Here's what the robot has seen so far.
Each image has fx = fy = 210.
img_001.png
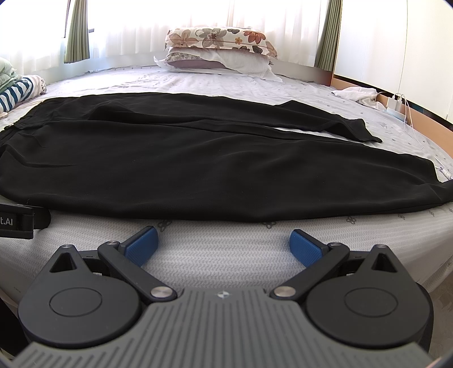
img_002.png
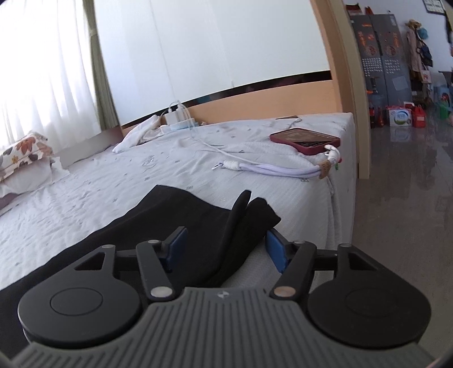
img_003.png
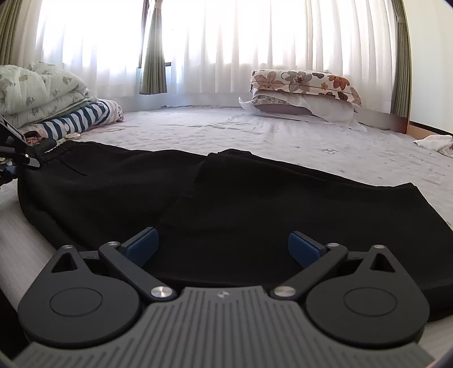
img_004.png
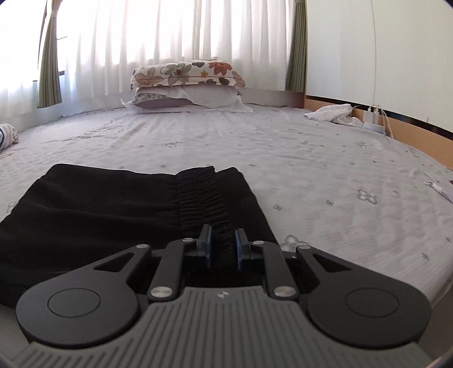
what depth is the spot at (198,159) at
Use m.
0.424 metres

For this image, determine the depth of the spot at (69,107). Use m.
1.418 metres

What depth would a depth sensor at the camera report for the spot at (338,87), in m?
1.145 metres

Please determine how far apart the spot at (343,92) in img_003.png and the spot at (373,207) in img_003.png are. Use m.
1.118 metres

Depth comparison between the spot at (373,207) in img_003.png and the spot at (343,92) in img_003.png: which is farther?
the spot at (343,92) in img_003.png

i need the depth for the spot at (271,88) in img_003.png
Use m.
1.138 metres

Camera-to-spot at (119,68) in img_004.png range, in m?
1.383 metres

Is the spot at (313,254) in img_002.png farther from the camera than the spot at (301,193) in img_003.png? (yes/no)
no

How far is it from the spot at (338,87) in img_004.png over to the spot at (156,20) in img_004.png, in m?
1.449 metres

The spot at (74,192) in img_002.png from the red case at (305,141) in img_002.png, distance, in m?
0.633 metres

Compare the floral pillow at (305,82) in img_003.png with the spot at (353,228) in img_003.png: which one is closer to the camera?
the spot at (353,228) in img_003.png

